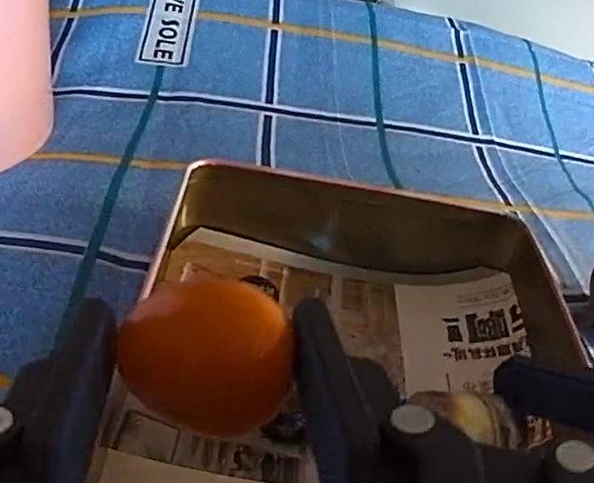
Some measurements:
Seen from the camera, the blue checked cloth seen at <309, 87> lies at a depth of 38.3 centimeters.
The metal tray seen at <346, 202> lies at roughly 23.5 centimeters from the camera.
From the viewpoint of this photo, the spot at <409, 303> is 24.6 centimeters away.
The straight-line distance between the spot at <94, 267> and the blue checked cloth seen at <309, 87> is 22.0 centimeters.
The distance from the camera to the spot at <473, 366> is 22.0 centimeters.
